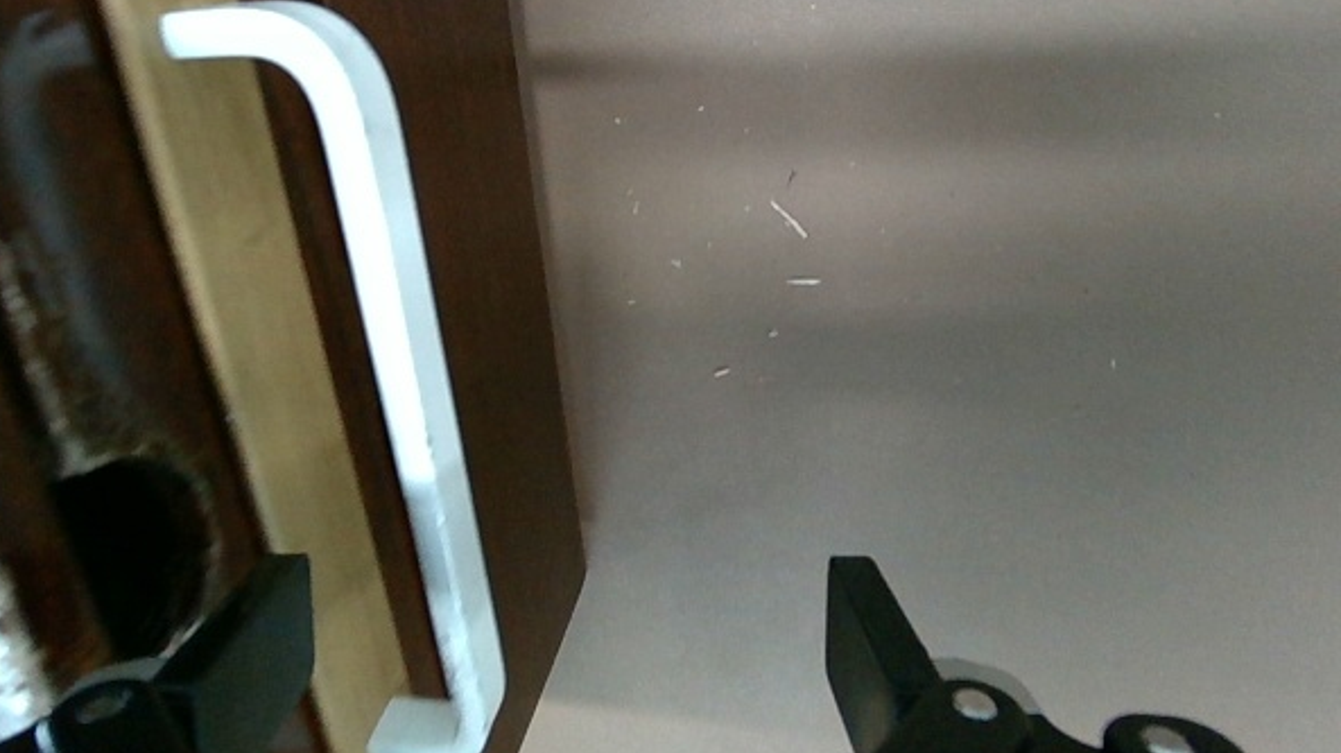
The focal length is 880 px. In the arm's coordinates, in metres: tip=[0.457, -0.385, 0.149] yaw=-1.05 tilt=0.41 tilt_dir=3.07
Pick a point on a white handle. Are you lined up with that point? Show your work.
White handle: pixel (424, 736)
Where the gripper would land: (700, 242)
Error right in the picture: about -0.034 m
Error up in the picture: about -0.047 m
Picture right, in the arm's axes = (cos(yaw), sin(yaw)) = (cos(-1.05), sin(-1.05)) = (0.498, -0.867)
Picture up, in the arm's axes = (-sin(yaw), cos(yaw)) = (0.867, 0.498)
Move = error right * picture right + error up * picture up = -0.034 * (0.498, -0.867) + (-0.047) * (0.867, 0.498) = (-0.058, 0.006) m
Target = tip + move = (0.457, -0.385) + (-0.058, 0.006) = (0.399, -0.379) m
Distance to move = sqrt((-0.058)^2 + 0.006^2) = 0.058 m
Lined up (within 0.02 m)? 0.058 >= 0.02, so no
